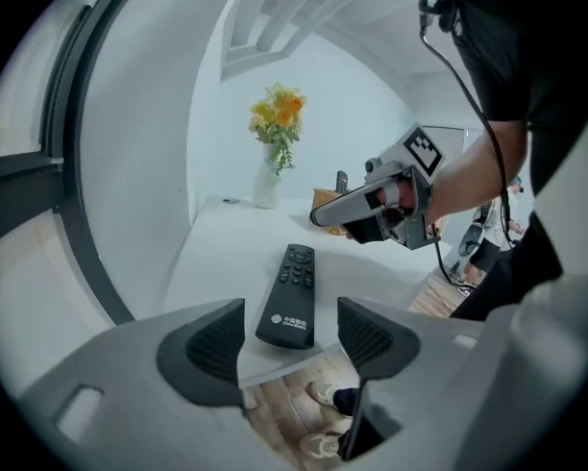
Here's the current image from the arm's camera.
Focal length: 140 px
1. Could you check which is nearer to the camera, the table seen at (218, 257) or the point at (246, 159)?
The table seen at (218, 257).
2. Could you check which is nearer to the camera, the point at (396, 276) or the point at (208, 211)?
The point at (396, 276).
3. Could you check which is nearer to the camera, the point at (237, 251) or the point at (214, 205)?
The point at (237, 251).
4. Could you check which is nearer to the camera, the point at (395, 204) or the point at (206, 242)?
The point at (395, 204).
5. Measure the point at (237, 251) to the table seen at (218, 257), straight line. Roughly is fine. Write numbers in words.
Three centimetres.
